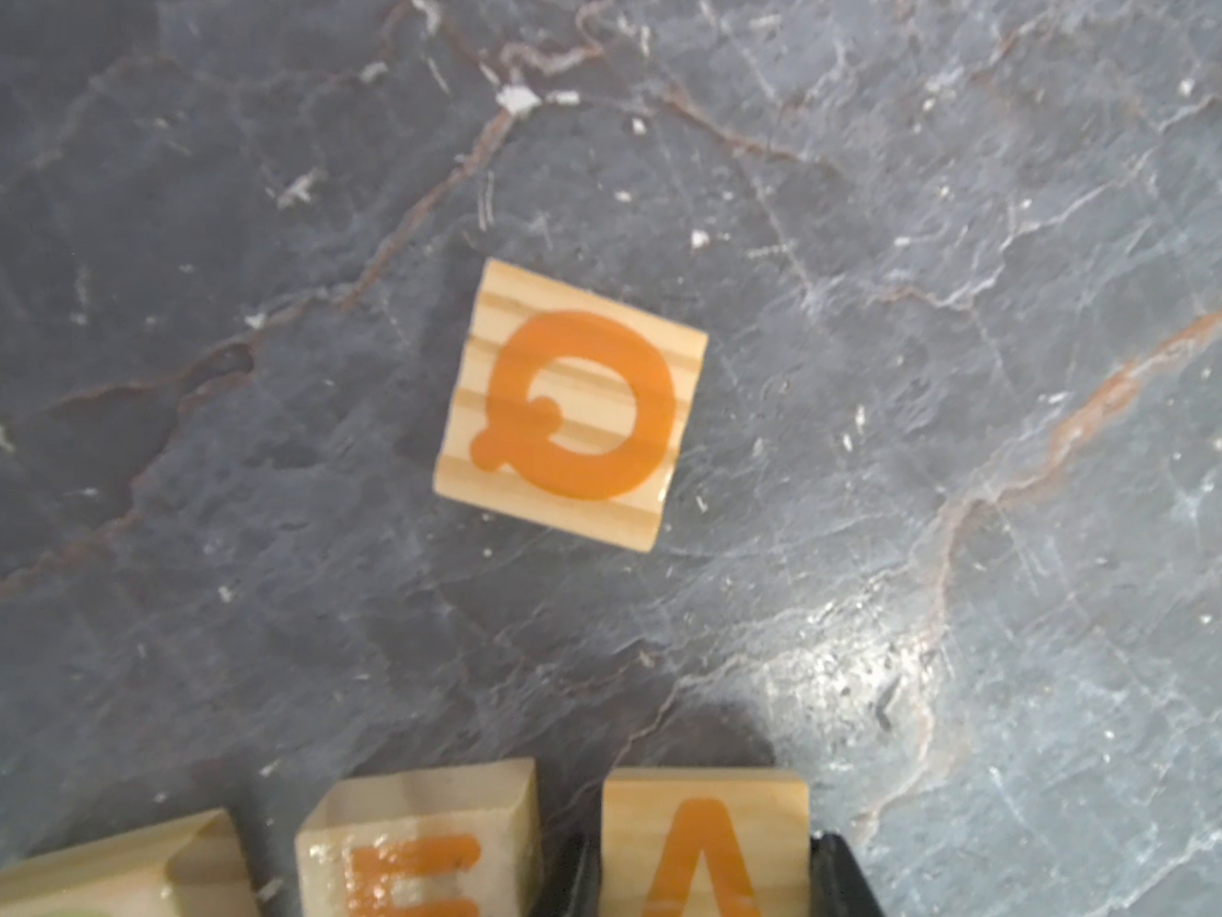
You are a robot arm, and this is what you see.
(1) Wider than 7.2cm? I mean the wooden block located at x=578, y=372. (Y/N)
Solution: N
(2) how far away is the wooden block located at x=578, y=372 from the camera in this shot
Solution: Approx. 8.0cm
